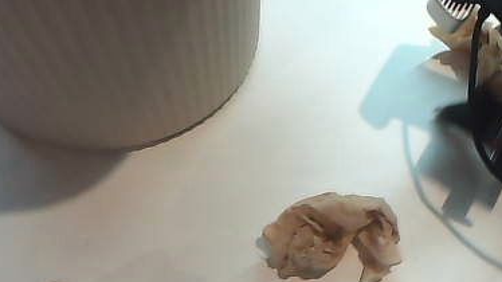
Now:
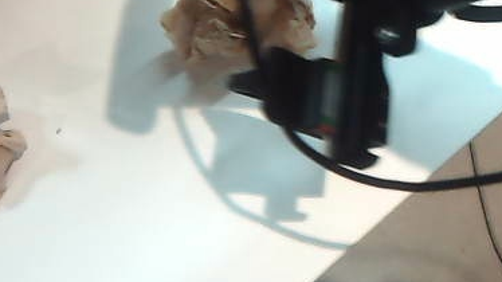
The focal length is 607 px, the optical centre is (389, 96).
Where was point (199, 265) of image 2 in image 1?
out of view
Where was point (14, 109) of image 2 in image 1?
out of view
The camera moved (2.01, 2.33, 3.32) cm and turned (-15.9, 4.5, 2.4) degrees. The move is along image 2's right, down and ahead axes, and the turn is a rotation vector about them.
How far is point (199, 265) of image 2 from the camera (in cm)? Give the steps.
Match in image 1: out of view, so can't triangulate
Depth ≈ 30.6 cm
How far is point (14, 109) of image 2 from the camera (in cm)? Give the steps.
Match in image 1: out of view, so can't triangulate
Depth ≈ 31.3 cm
